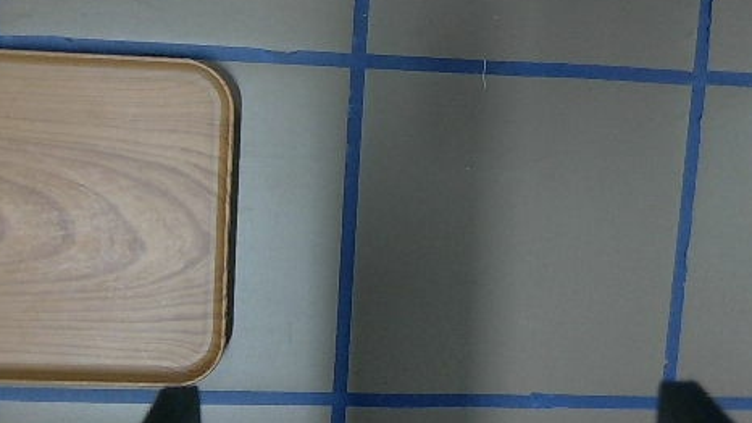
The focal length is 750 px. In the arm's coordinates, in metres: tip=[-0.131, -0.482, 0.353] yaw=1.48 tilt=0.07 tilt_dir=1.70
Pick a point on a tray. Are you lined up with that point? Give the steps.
Tray: pixel (41, 196)
Where the gripper would land: (347, 170)
Gap right in the picture ~ -0.206 m
Gap up in the picture ~ -0.013 m
Picture right, in the arm's axes = (cos(yaw), sin(yaw)) = (cos(1.48), sin(1.48)) = (0.091, 0.996)
Picture up, in the arm's axes = (-sin(yaw), cos(yaw)) = (-0.996, 0.091)
Move = gap right * picture right + gap up * picture up = -0.206 * (0.091, 0.996) + (-0.013) * (-0.996, 0.091) = (-0.006, -0.206) m
Target = tip + move = (-0.131, -0.482) + (-0.006, -0.206) = (-0.137, -0.688) m
Length of the move = sqrt((-0.006)**2 + (-0.206)**2) = 0.206 m
Lined up (within 0.02 m)? 0.206 >= 0.02, so no
